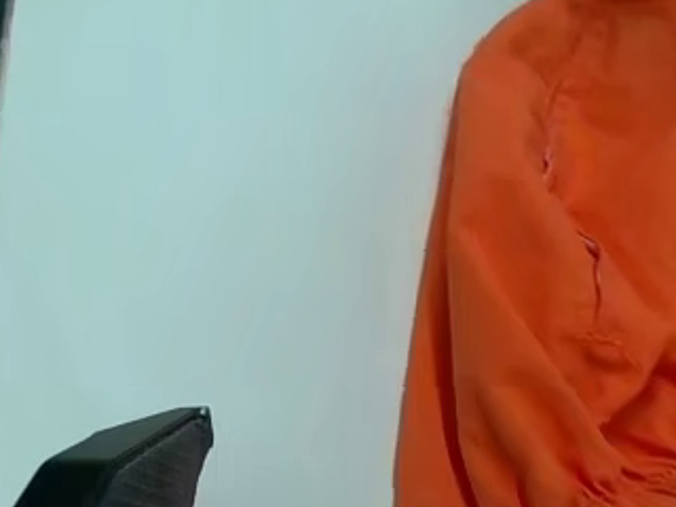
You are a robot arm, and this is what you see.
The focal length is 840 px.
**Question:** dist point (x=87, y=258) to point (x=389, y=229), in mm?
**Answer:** Straight line: 70 mm.

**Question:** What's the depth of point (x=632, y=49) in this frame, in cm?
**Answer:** Maybe 26.2 cm.

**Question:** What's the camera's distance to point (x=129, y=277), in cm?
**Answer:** Somewhere near 18.6 cm.

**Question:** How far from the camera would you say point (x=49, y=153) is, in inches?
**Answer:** Roughly 7.7 in.

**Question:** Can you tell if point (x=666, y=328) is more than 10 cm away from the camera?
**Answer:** Yes.

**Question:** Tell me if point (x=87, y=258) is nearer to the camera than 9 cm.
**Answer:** No.

